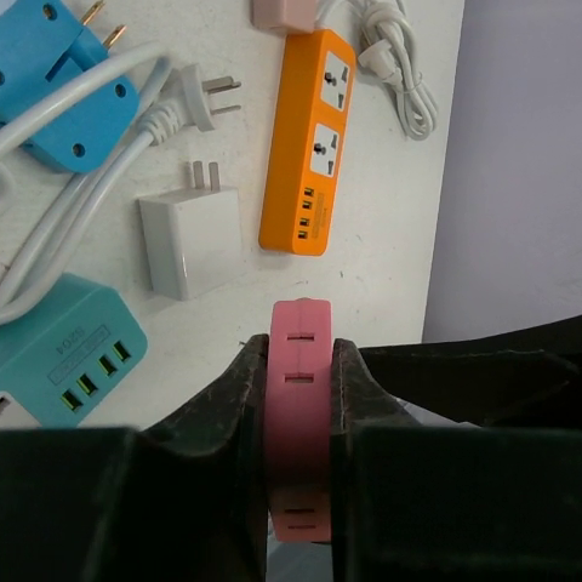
**Which side of the orange power strip, right or left in the camera view, faces away from the teal charger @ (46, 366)?**
Right

**Sweeping across the image from its left edge, which of the pink plug adapter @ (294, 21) or the teal charger would the gripper draw level with first?**
The teal charger

**Suppose the image is mirrored top-to-bottom; is the pink plug adapter then positioned higher in it than the teal charger?**
No

**With a gradient filter shading the upper part of the frame, which of the pink plug adapter or the teal charger receives heavier shading?**
The pink plug adapter

